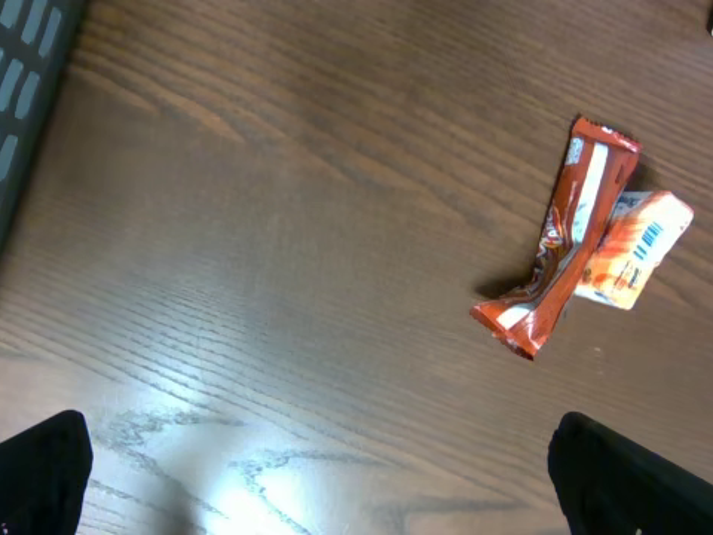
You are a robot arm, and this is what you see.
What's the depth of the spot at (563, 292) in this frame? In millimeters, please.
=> Relative to the camera, the spot at (563, 292) sits at a depth of 326 millimetres.
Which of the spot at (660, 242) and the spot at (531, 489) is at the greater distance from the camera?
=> Of the spot at (660, 242) and the spot at (531, 489), the more distant from the viewpoint is the spot at (531, 489).
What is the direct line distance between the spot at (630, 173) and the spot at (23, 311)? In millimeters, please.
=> A string stretched from the spot at (630, 173) to the spot at (23, 311) would measure 431 millimetres.
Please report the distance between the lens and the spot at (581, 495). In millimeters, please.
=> The distance between the lens and the spot at (581, 495) is 88 millimetres.
